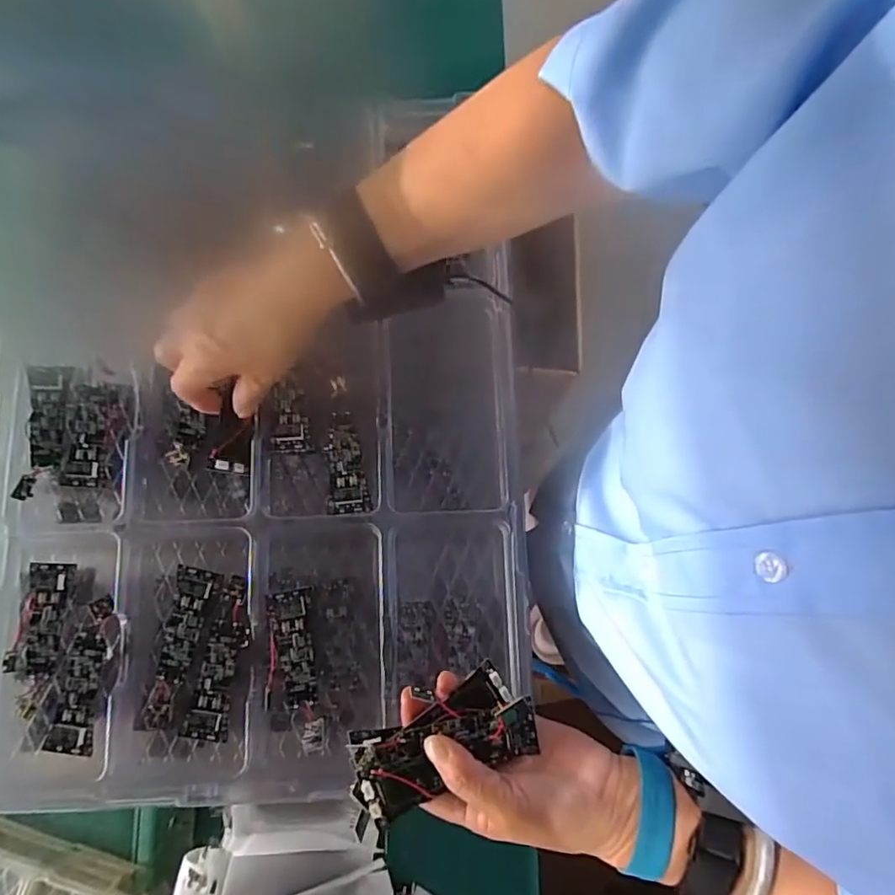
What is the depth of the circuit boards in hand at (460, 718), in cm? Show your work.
Endpoints: (351, 792), (533, 707)
Physical size ≈ 12.1 cm
Size in pixels = √((533 − 351)² + (792 − 707)²) = 201 px
Focal length ≈ 560 px
Distance = focal length × physical size ÷ size in pixels = 560 × 12.1 ÷ 201 = 33.7 cm
